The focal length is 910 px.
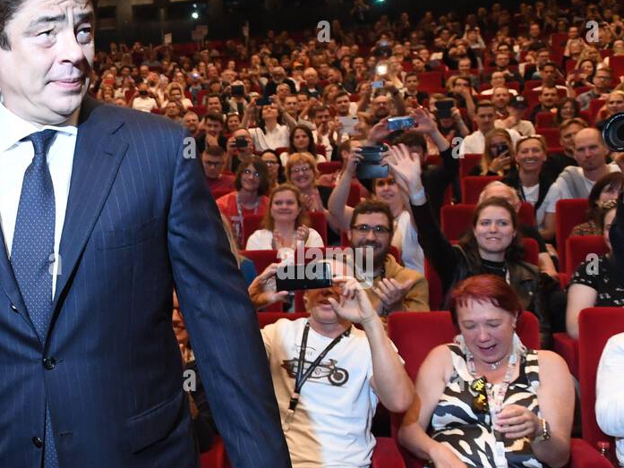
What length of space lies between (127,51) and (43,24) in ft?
39.5

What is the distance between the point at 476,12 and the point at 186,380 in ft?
37.7

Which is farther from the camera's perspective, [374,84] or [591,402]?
[374,84]

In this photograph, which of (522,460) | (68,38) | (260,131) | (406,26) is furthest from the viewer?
(406,26)

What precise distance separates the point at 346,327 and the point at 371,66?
6666 millimetres

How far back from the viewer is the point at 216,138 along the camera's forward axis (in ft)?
19.0

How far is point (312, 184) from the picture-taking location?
440cm

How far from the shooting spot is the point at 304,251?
3567mm

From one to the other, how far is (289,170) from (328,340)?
2.12 m

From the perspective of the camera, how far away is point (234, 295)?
1138 mm

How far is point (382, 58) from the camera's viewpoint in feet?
29.3

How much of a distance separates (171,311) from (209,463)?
1.15 m

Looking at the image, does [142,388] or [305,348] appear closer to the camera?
[142,388]

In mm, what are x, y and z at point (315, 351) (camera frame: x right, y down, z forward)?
(9, 308, 2362)

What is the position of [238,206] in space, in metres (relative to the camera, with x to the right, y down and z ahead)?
(-0.37, -0.14, 4.54)

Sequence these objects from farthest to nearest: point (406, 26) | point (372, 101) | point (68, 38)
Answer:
1. point (406, 26)
2. point (372, 101)
3. point (68, 38)

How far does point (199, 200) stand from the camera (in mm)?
1162

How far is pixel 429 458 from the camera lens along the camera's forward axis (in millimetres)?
2147

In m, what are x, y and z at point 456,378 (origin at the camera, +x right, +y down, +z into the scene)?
(0.37, 0.37, 2.27)

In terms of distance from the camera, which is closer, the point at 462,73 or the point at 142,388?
the point at 142,388

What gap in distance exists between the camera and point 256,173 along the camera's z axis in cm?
452

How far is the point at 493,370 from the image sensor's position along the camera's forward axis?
7.47 ft

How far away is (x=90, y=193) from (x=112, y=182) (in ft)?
0.10
